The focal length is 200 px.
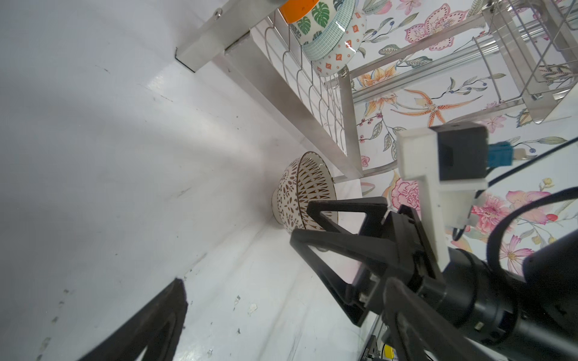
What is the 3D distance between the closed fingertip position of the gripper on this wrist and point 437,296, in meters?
0.101

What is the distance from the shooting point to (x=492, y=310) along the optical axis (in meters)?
0.140

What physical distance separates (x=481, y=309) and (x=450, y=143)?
0.112 meters

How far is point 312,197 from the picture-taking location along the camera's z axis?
0.299 metres

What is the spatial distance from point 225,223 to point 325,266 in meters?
0.098

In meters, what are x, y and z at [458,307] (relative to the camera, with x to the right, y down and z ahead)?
(0.123, 0.088, 0.144)

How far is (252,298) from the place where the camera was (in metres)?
0.205

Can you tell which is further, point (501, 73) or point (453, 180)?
point (501, 73)

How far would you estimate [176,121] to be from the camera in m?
0.169

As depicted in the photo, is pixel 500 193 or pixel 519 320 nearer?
pixel 519 320

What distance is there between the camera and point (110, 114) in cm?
13.1

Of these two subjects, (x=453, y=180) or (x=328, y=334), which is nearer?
(x=453, y=180)

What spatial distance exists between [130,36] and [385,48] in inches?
29.20

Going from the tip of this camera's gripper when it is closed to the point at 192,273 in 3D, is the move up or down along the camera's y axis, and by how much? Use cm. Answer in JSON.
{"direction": "down", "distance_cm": 2.1}

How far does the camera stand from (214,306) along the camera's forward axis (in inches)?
6.66

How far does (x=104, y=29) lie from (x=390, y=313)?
0.230 meters

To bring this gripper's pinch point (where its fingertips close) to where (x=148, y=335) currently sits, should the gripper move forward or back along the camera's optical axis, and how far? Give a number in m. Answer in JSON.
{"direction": "back", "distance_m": 0.024}

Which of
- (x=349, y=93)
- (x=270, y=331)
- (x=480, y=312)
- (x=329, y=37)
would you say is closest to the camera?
(x=480, y=312)

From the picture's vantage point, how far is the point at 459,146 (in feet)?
0.414

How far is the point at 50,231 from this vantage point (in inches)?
3.99

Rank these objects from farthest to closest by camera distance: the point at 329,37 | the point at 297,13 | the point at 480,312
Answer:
1. the point at 329,37
2. the point at 297,13
3. the point at 480,312

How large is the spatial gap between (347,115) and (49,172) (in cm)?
50.0

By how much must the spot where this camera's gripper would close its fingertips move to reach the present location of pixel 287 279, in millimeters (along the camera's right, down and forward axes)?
(2, 74, 166)

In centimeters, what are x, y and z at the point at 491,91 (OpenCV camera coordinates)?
(65.3, -24.8, 64.4)

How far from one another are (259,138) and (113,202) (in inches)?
6.60

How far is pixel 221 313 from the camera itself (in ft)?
0.568

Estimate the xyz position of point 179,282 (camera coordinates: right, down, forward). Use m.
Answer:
(-0.048, 0.045, 0.090)
